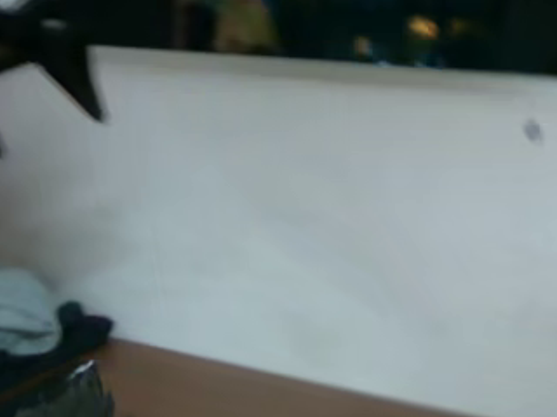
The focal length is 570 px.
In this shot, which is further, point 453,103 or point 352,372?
point 352,372

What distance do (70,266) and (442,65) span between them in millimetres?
567

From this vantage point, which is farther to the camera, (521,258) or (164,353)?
(164,353)

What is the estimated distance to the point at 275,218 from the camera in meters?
0.695

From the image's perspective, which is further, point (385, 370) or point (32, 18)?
point (385, 370)

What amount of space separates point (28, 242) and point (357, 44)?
53.8cm

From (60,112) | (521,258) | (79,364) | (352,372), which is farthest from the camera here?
(60,112)

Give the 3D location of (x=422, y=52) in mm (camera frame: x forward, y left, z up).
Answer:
(621, -164, 178)

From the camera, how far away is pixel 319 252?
0.678 meters

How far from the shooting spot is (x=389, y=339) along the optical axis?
25.89 inches

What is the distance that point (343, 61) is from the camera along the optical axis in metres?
0.660

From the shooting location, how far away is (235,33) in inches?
28.02

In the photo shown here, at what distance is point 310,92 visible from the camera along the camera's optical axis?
65.7 cm

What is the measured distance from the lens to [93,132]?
78.6 centimetres

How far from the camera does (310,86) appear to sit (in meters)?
0.656

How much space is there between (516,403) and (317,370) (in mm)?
236

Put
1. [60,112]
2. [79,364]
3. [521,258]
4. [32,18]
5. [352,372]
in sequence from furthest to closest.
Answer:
[60,112]
[79,364]
[352,372]
[521,258]
[32,18]

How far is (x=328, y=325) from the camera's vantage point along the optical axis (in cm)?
68.6

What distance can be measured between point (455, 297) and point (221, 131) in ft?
1.124

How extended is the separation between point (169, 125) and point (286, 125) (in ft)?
0.519

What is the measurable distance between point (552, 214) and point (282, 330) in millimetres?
350

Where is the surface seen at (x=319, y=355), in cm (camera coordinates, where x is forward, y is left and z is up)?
(69.6, -5.2, -17.9)

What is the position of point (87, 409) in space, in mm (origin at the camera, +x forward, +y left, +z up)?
(96, 30, -32)
